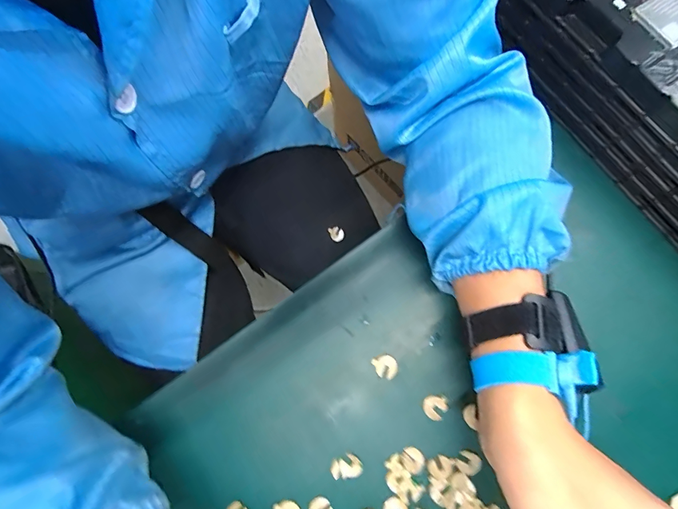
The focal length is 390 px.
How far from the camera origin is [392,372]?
315mm

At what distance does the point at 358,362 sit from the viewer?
321mm

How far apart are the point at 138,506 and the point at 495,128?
0.352 m

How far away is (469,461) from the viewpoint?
0.299 meters

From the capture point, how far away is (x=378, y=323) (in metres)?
0.329

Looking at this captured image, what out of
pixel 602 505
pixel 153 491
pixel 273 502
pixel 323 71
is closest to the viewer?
pixel 602 505

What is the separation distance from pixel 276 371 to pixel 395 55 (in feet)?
0.861

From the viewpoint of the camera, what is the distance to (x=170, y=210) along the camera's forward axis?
46.3 cm

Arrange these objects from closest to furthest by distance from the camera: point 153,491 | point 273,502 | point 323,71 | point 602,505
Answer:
point 602,505 → point 153,491 → point 273,502 → point 323,71

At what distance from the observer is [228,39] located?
249 mm

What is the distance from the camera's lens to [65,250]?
0.465 meters

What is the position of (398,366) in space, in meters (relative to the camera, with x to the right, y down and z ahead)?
(0.049, 0.092, 0.318)

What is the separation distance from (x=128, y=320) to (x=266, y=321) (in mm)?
285

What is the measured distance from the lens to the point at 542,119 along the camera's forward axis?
0.289 meters

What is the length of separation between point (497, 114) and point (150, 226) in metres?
0.401

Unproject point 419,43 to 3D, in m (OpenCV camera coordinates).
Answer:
(0.058, -0.151, 0.278)

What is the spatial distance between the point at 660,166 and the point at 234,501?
0.424 meters

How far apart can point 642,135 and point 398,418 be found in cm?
29.3

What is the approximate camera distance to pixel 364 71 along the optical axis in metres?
0.328

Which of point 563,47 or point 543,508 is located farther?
point 563,47

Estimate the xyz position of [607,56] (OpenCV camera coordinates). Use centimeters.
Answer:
(20.3, -14.9, 29.2)

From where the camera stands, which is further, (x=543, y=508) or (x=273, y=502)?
(x=273, y=502)

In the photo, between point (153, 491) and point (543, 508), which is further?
point (153, 491)
